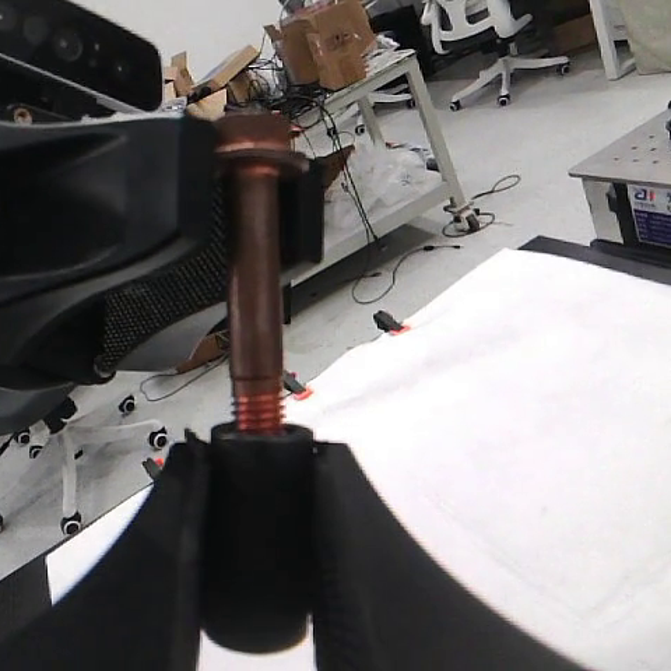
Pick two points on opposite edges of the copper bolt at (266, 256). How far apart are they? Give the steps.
Real span ~ 5.3 cm
Opposite edges: (258, 115), (278, 432)
Apparent span = sqrt((278 - 258)**2 + (432 - 115)**2) = 318 px
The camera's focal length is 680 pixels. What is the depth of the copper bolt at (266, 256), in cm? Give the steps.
Depth = focal length * real span / apparent span = 680 * 5.3 / 318 = 11.3 cm
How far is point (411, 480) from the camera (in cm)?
54.6
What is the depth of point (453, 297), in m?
0.75
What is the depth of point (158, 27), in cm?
377.9
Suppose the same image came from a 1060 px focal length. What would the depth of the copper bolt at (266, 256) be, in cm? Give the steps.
Depth = focal length * real span / apparent span = 1060 * 5.3 / 318 = 17.7 cm
